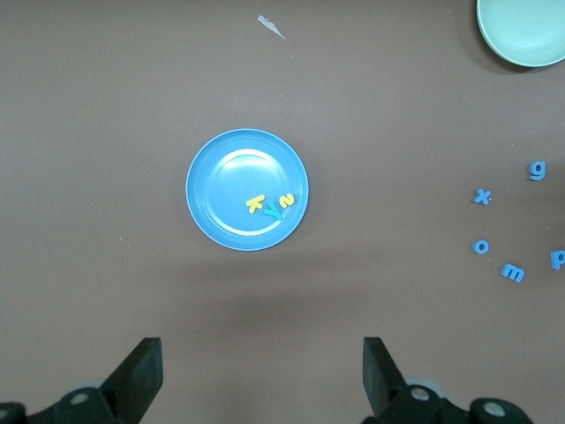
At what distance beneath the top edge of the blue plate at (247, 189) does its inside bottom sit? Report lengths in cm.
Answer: 1.8cm.
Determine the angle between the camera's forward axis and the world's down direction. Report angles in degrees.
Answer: 6°.
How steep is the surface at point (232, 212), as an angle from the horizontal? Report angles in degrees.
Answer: 2°.
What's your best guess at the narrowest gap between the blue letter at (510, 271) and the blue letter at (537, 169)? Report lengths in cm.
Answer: 15.2cm.
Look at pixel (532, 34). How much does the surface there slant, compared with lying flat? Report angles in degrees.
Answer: 1°.
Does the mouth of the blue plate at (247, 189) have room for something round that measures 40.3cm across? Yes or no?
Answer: No.
